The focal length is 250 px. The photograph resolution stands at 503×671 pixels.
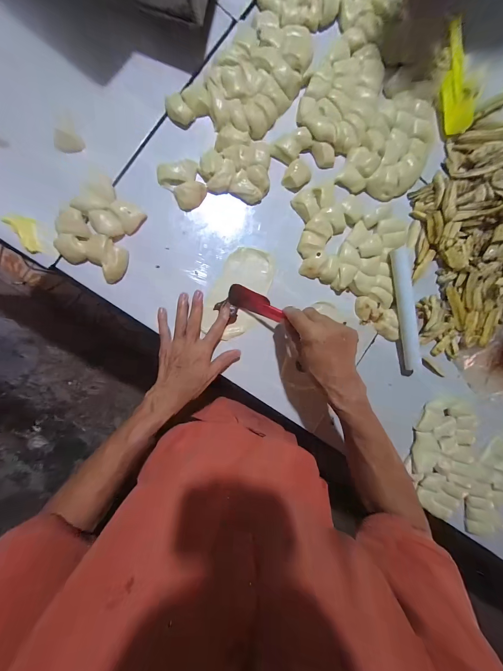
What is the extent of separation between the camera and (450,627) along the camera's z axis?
21.5 centimetres

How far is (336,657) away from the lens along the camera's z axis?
0.175 meters

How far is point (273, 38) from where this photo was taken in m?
0.395

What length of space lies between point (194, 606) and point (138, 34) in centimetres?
66.6

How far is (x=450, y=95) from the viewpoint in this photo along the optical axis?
43.0cm

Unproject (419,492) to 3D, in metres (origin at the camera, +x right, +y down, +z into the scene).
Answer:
(0.327, 0.306, 0.485)

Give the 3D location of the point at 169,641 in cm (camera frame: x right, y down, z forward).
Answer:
(-5.4, 20.1, 16.3)

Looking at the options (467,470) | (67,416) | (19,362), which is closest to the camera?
(467,470)

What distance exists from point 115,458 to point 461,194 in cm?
70.2

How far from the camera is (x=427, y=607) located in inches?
8.94

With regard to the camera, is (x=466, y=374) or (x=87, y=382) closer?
(x=466, y=374)

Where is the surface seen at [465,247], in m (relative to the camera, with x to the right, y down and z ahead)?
(0.383, -0.157, 0.445)

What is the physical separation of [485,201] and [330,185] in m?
0.271

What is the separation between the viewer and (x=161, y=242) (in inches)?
15.69

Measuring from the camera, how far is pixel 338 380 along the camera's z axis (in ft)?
1.025

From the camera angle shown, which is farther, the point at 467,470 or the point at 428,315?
the point at 467,470

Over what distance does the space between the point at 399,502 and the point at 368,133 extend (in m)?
0.557

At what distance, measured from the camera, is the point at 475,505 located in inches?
19.42

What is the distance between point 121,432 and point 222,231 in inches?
13.25

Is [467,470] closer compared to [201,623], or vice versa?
[201,623]

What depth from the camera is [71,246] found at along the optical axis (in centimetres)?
36.7

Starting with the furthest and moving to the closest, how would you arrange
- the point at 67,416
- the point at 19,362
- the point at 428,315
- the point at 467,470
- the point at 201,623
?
1. the point at 19,362
2. the point at 67,416
3. the point at 467,470
4. the point at 428,315
5. the point at 201,623

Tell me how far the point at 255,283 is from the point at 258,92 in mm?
297
